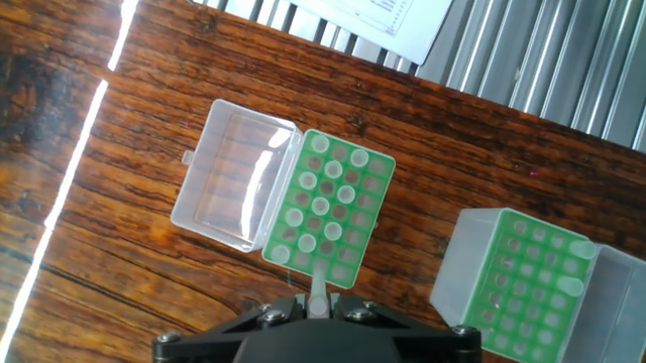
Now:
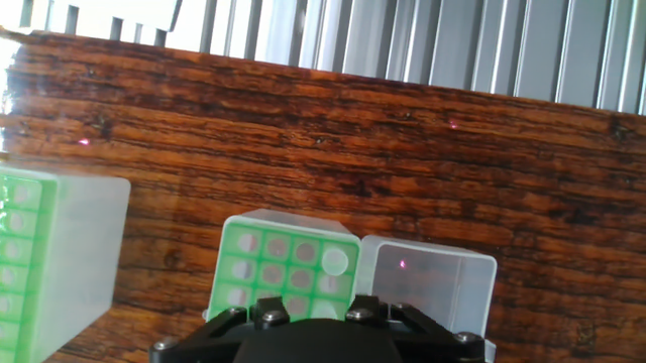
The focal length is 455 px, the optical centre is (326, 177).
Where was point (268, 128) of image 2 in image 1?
[480, 149]
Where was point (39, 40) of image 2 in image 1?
[325, 54]
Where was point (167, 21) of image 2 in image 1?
[421, 59]
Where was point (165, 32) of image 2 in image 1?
[417, 65]
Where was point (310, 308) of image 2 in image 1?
[554, 279]
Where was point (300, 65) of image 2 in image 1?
[511, 106]
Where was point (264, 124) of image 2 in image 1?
[478, 146]
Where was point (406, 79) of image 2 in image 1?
[588, 132]
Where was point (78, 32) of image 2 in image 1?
[353, 53]
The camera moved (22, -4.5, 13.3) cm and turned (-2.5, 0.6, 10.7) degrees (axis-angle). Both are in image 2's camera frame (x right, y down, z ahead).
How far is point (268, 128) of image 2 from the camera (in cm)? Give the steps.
Match in image 1: (480, 149)
Lens distortion: small
Without the rotation = (480, 149) rotated by (2.5, -0.6, -10.7) degrees = (466, 101)
Shift in x = 466 - 268 = 198 px
Pixels from centre = 466 - 326 = 140 px
Depth = (focal length * move right - pixels from centre * move ahead) / shift = (455 * 22 - 140 * 13.3) / 198 = (10010 - 1862) / 198 = 8148 / 198 = 41.2 cm
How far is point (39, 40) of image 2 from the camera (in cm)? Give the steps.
Match in image 1: (325, 54)
Lens distortion: small
Without the rotation = (325, 54) rotated by (2.5, -0.6, -10.7) degrees = (295, 35)
Shift in x = 295 - 39 = 256 px
Pixels from centre = 295 - 326 = -31 px
Depth = (focal length * move right - pixels from centre * move ahead) / shift = (455 * 22 - (-31) * 13.3) / 256 = (10010 - (-412.3)) / 256 = 10422.3 / 256 = 40.7 cm
